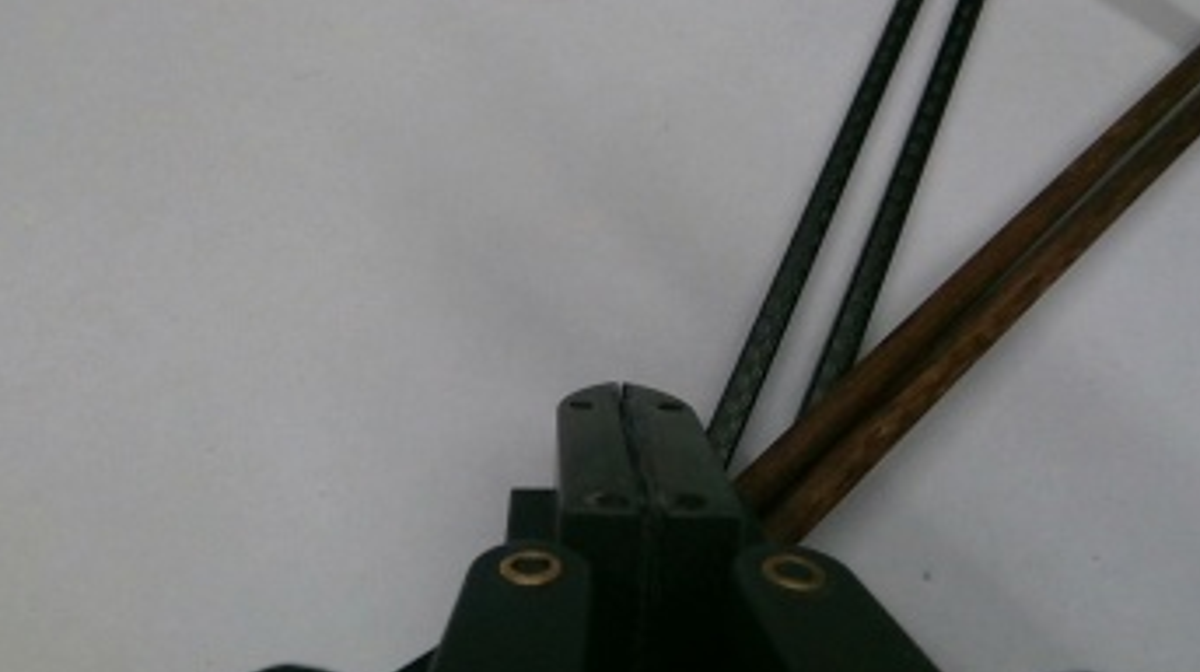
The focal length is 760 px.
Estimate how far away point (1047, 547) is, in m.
0.111
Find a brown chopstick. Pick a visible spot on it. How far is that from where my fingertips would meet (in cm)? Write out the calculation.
Where the fingertips would meet: pixel (601, 433), depth ≈ 11.2 cm
Brown chopstick: pixel (844, 435), depth ≈ 11.9 cm
Ahead = object depth - fingertip depth = 11.9 - 11.2 = 0.7 cm
Right of the fingertips ≈ 3.9 cm
Down from the fingertips ≈ 0.1 cm
Total distance = sqrt(ahead^2 + right^2 + down^2) = sqrt(0.7^2 + 3.9^2 + 0.1^2) = 4.0 cm
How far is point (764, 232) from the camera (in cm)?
13.2
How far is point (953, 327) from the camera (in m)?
0.124
